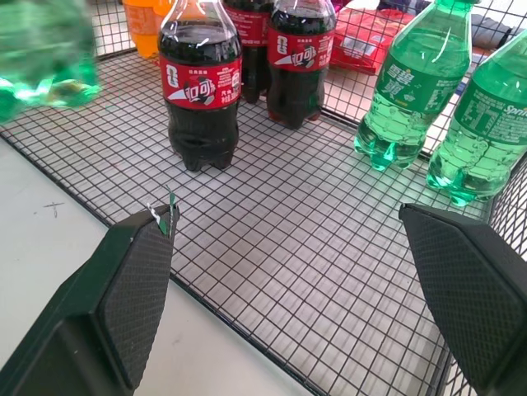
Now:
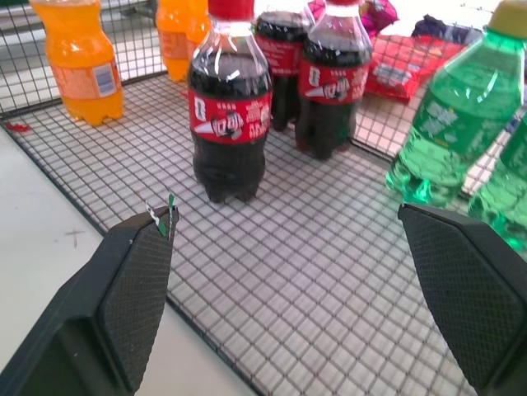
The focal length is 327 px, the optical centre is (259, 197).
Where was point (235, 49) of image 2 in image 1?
[204, 14]
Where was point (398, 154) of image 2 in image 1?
[363, 118]
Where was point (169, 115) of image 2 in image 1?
[140, 90]
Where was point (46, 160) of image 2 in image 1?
[17, 137]
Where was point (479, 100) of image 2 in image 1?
[433, 60]
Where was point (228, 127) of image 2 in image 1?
[200, 93]
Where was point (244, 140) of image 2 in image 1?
[217, 106]
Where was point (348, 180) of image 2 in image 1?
[319, 146]
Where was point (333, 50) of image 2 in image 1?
[299, 18]
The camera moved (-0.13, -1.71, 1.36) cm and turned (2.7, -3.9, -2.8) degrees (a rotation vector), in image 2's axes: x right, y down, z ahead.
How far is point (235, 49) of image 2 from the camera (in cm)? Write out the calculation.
Match in image 1: (204, 14)
Lens distortion: small
With the camera's turn undone = (204, 14) rotated by (-2.7, 3.9, 2.8) degrees = (236, 33)
Disparity in y = 33 - 49 = -16 px
Pixels from centre = 33 - 197 = -164 px
Depth = (focal length * move down - pixels from centre * move ahead) / disparity = (327 * (-1.71) - (-164) * 1.36) / (-16) = (-559.17 - (-223.04)) / (-16) = -336.13 / (-16) = 21.0 cm
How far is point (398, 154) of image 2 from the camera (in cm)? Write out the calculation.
Match in image 1: (363, 118)
Lens distortion: small
With the camera's turn undone = (363, 118) rotated by (-2.7, 3.9, 2.8) degrees = (390, 138)
Disparity in y = 138 - 154 = -16 px
Pixels from centre = 138 - 197 = -59 px
Depth = (focal length * move down - pixels from centre * move ahead) / disparity = (327 * (-1.71) - (-59) * 1.36) / (-16) = (-559.17 - (-80.24)) / (-16) = -478.93 / (-16) = 29.9 cm
